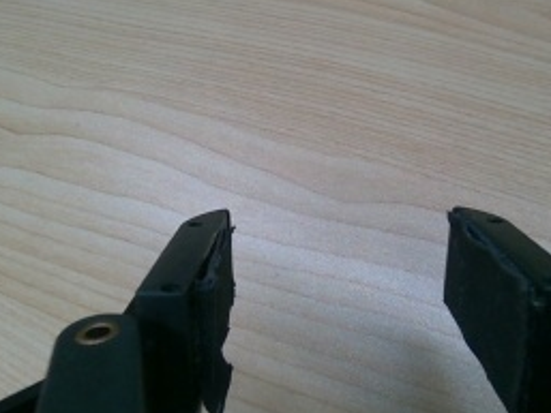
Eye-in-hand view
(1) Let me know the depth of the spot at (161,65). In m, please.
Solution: 0.20 meters or so.
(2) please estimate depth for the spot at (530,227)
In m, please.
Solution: I'd estimate 0.14 meters.
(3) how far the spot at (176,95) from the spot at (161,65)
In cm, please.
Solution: About 2 centimeters, straight-line.
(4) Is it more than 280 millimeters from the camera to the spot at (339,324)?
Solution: nope
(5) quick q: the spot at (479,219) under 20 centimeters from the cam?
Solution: yep
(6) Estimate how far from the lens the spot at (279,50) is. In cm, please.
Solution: 19 centimeters.
